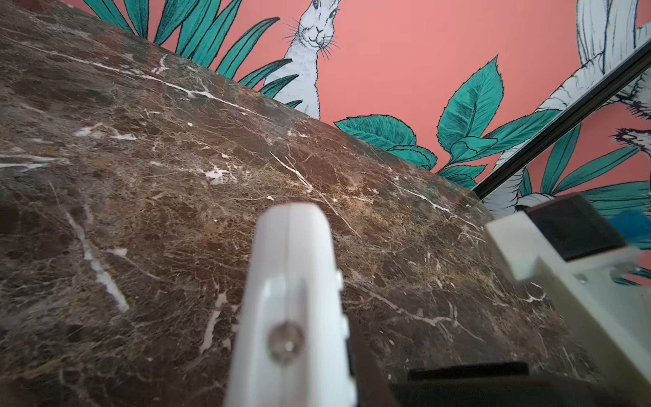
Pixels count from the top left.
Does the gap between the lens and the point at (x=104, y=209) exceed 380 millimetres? No
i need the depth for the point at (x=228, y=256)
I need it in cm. The depth is 20.2 centimetres.
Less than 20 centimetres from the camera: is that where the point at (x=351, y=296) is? No
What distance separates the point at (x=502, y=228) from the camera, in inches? About 5.1 inches.
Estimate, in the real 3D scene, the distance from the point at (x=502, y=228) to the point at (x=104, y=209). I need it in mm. Close to 277 millimetres.
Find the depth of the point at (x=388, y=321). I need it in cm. The point at (x=388, y=321) sits about 24.0 centimetres away.
